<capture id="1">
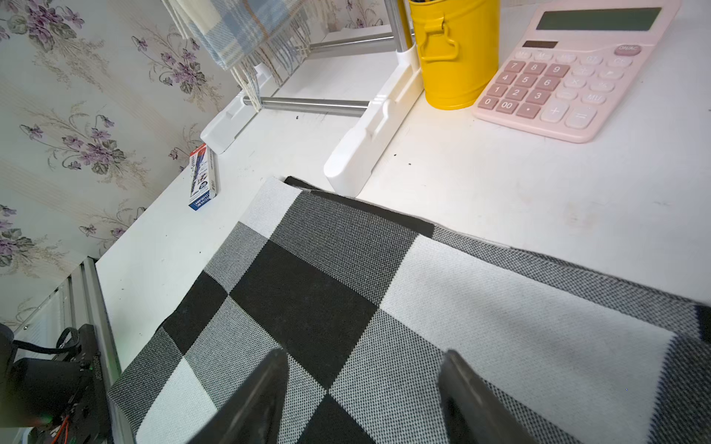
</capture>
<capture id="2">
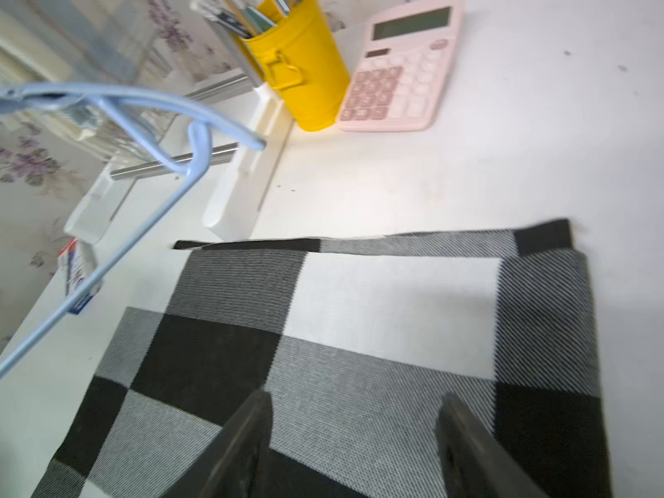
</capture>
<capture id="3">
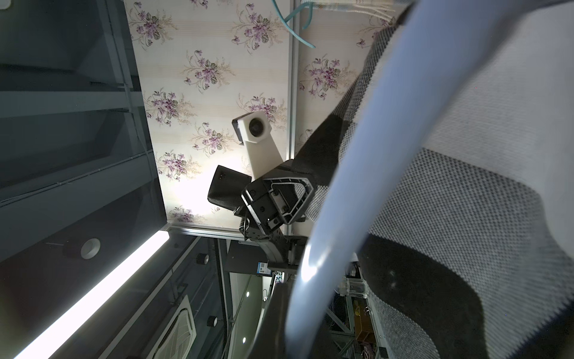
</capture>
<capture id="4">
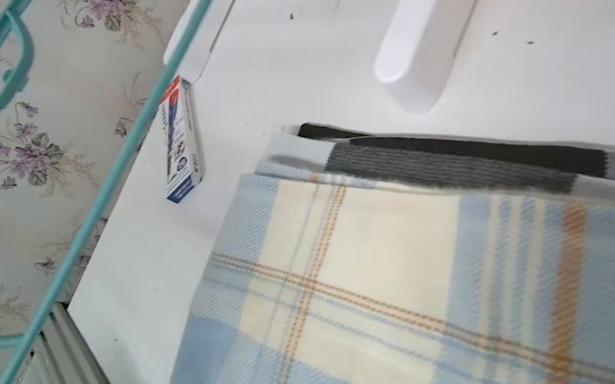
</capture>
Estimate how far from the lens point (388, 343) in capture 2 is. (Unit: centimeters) approx. 20.2 centimeters
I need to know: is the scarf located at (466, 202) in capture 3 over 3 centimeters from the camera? yes
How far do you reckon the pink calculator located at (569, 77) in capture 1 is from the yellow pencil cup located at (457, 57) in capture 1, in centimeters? approx. 10.9 centimeters
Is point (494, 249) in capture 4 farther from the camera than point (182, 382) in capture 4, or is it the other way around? point (182, 382) in capture 4
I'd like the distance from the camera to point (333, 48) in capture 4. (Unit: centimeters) approx. 39.6 centimeters
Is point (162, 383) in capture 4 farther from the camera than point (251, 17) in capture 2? yes
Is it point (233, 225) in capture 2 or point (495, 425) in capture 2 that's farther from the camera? point (233, 225) in capture 2
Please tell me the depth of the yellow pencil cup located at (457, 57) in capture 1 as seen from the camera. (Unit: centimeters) approx. 26.7 centimeters
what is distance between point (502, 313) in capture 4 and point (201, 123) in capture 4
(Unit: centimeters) approx. 41.3 centimeters
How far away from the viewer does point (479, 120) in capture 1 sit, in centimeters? approx. 28.9 centimeters
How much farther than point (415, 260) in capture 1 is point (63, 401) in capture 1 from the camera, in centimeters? approx. 6.4 centimeters
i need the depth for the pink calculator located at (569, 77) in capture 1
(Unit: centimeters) approx. 24.6 centimeters
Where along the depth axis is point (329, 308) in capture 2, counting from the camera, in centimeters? approx. 23.8 centimeters
